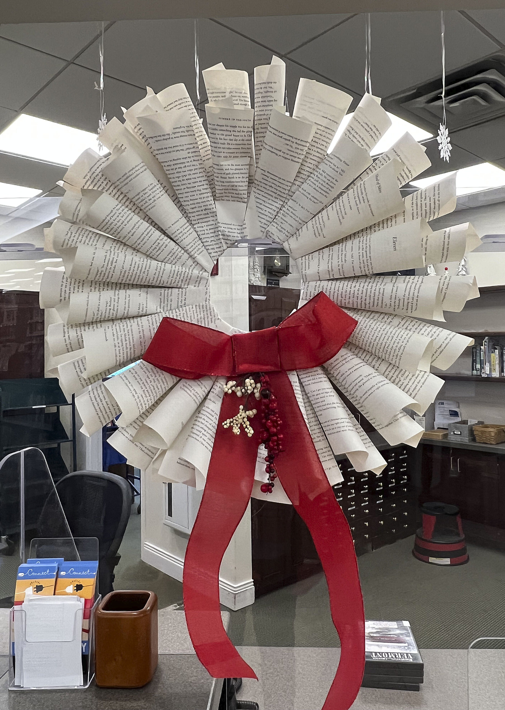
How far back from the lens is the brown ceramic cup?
32.0 inches

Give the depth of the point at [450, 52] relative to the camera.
38.6 inches

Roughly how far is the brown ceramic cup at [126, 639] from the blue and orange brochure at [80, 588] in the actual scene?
3.2 inches

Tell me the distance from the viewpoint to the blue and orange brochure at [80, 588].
33.4 inches

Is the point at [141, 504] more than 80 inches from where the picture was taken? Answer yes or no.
no

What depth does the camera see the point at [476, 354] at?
36.5 inches

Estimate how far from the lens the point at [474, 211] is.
35.9 inches

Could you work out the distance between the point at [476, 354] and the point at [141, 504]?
18.4 inches

